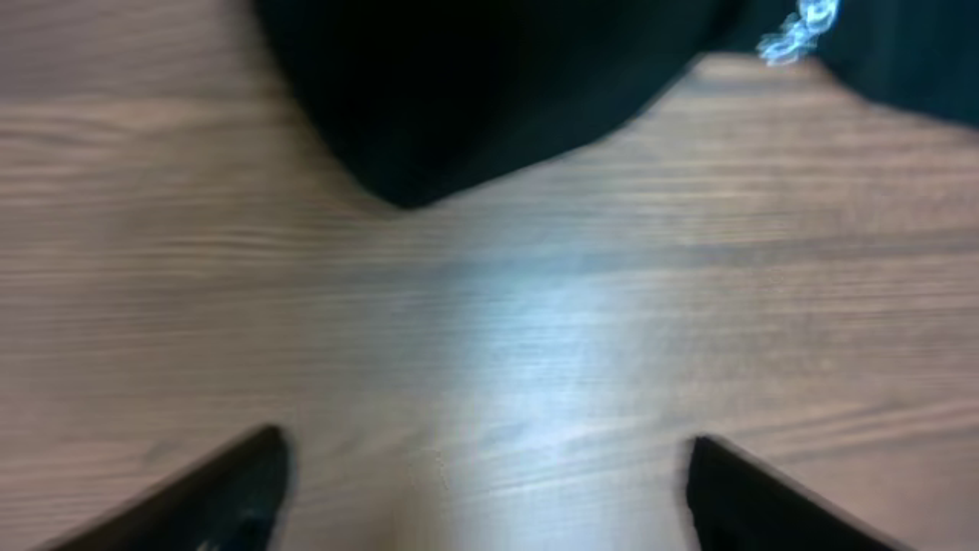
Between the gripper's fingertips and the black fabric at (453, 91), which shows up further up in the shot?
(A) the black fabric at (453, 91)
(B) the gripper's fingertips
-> (A)
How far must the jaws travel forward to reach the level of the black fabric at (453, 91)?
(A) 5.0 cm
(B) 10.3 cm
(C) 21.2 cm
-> (B)
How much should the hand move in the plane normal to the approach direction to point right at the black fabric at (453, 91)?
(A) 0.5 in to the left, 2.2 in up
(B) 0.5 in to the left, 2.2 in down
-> (A)
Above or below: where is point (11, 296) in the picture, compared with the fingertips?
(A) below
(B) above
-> (B)
